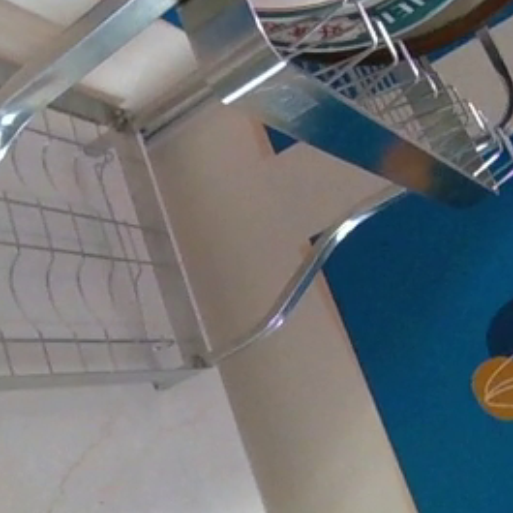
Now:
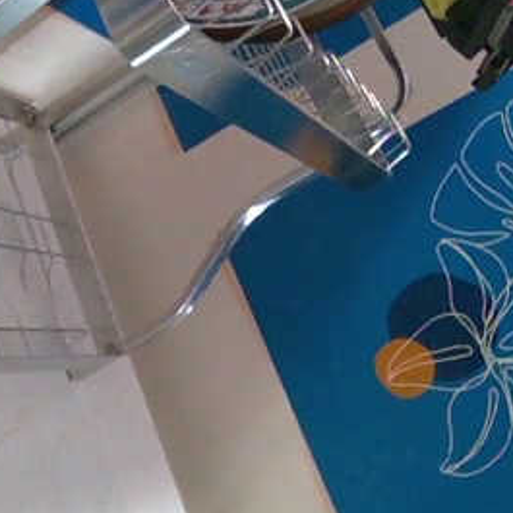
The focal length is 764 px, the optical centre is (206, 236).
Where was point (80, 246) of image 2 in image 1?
[168, 254]
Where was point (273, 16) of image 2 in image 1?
[377, 42]
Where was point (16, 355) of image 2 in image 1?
[103, 367]
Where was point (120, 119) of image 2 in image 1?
[211, 119]
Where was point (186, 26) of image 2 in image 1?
[282, 61]
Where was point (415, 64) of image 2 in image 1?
out of view
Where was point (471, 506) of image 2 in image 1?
out of view
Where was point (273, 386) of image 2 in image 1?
[363, 399]
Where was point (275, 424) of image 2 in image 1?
[365, 439]
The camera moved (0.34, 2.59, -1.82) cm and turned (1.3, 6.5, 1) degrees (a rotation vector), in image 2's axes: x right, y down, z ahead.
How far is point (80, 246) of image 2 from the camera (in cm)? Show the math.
In image 1: (168, 254)
Lens distortion: small
With the camera's turn undone = (168, 254) rotated by (-1.3, -6.5, -1) degrees = (81, 273)
Shift in y = 273 − 246 = 27 px
Pixels from centre = 273 − 236 = 37 px
Depth = (focal length × move down − pixels from centre × move ahead) / shift = (764 × 2.59 − 37 × (-1.82)) / 27 = (1978.76 − (-67.34)) / 27 = 2046.1 / 27 = 75.8 cm
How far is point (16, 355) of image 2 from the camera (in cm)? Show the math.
In image 1: (103, 367)
Lens distortion: small
With the camera's turn undone = (103, 367) rotated by (-1.3, -6.5, -1) degrees = (15, 391)
Shift in y = 391 − 355 = 36 px
Pixels from centre = 391 − 236 = 155 px
Depth = (focal length × move down − pixels from centre × move ahead) / shift = (764 × 2.59 − 155 × (-1.82)) / 36 = (1978.76 − (-282.1)) / 36 = 2260.86 / 36 = 62.8 cm
